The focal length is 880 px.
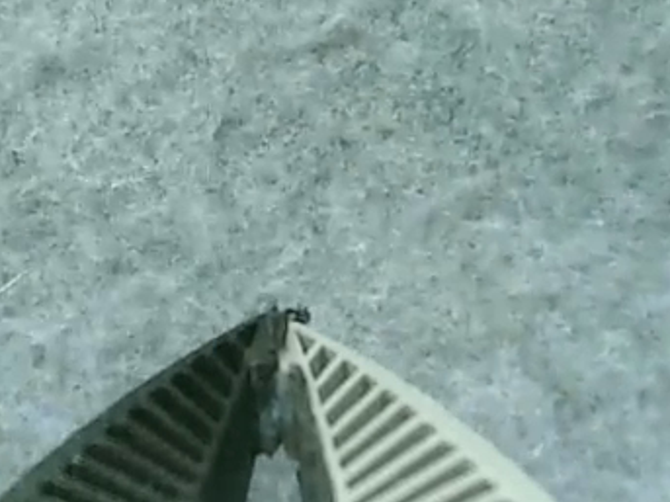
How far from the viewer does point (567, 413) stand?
130 mm

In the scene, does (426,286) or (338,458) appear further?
(426,286)

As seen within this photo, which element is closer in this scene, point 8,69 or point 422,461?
point 422,461

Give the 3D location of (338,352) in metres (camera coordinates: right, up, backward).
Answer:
(0.000, -0.014, -0.118)

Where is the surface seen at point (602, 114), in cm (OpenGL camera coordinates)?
(4.0, 2.0, -13.2)

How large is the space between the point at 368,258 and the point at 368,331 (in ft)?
0.036

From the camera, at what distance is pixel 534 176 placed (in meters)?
0.133

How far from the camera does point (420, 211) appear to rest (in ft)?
0.446

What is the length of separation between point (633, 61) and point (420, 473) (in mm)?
72

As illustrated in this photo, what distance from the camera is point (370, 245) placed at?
0.450 feet

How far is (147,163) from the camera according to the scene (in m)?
0.145

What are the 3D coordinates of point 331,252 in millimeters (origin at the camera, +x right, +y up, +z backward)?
(-1, 0, -138)

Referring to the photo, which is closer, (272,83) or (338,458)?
(338,458)

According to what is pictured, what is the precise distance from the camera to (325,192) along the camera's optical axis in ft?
0.456

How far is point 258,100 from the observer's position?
14.2 cm

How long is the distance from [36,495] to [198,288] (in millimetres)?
55

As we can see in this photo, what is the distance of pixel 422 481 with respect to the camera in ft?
0.312

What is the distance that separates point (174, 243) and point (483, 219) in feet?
0.163

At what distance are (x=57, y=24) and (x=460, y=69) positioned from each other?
6.9 cm

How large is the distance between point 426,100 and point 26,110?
0.225 feet

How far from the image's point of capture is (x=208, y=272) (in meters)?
0.142
